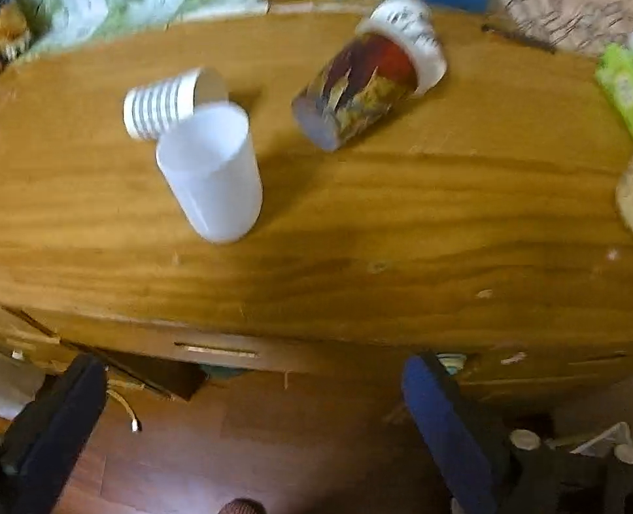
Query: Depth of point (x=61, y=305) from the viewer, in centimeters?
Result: 28.2
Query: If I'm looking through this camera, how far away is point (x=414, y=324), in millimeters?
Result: 269
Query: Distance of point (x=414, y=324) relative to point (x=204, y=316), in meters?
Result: 0.146
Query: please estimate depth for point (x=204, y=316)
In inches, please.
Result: 10.9
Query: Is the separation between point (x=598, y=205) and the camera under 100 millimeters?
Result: no
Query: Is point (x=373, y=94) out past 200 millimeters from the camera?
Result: yes
